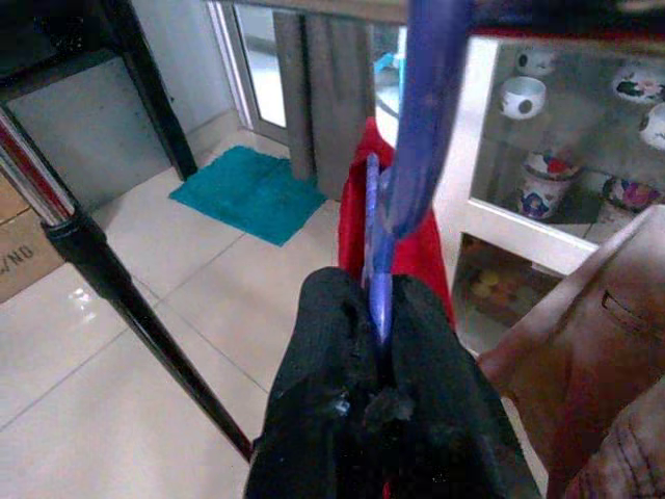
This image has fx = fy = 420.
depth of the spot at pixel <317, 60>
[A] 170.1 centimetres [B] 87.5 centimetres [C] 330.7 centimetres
B
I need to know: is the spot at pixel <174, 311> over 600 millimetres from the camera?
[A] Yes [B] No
A
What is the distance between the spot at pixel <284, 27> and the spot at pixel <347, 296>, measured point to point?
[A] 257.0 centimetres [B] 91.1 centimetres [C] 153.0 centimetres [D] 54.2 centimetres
B
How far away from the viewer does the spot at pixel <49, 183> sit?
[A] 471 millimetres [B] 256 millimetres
B
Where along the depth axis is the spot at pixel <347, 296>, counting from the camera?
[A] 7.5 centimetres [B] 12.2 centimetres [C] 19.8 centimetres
A
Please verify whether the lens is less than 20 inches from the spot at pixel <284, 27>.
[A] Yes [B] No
B
